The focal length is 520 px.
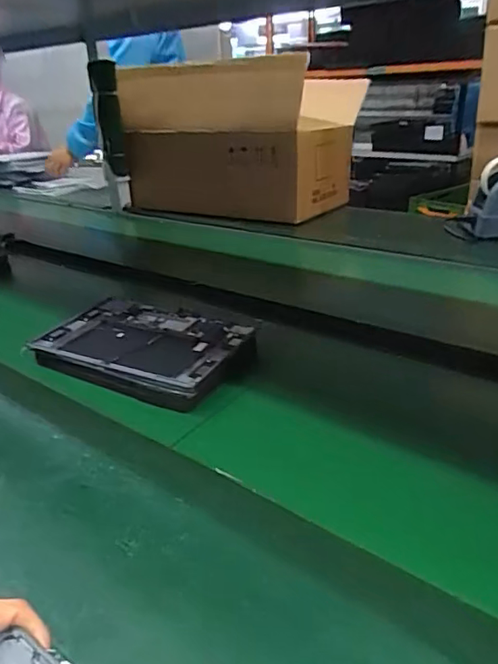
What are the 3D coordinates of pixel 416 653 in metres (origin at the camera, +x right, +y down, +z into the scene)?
(0.098, 0.189, 0.304)

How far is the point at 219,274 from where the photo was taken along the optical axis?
1.09m

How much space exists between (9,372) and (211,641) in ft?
1.48

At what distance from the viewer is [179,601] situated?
348 millimetres

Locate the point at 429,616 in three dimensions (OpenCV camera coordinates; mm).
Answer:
(113, 177, 321)

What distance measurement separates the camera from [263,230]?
1.21 meters

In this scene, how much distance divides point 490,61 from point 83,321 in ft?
3.92

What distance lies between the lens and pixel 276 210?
133.8 centimetres

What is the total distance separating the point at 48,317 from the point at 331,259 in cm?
51.7

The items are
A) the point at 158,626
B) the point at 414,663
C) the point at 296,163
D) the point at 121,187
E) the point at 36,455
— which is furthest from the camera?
the point at 121,187

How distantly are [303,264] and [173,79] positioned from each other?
1.904ft

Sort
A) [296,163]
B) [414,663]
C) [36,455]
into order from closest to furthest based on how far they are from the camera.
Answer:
[414,663]
[36,455]
[296,163]

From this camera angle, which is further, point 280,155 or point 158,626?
point 280,155

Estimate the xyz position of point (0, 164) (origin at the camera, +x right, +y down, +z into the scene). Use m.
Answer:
(-1.002, -0.673, 2.077)

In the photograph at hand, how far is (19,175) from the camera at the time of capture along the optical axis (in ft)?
6.53

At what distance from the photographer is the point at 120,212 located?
1482 mm

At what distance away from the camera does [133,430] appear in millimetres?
519

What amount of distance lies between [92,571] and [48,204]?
1593mm

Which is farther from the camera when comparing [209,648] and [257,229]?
[257,229]

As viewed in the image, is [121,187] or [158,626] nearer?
[158,626]

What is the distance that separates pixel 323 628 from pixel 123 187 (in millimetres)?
1349

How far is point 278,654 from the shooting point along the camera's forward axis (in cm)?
31.1

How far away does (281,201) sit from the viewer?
128.9cm
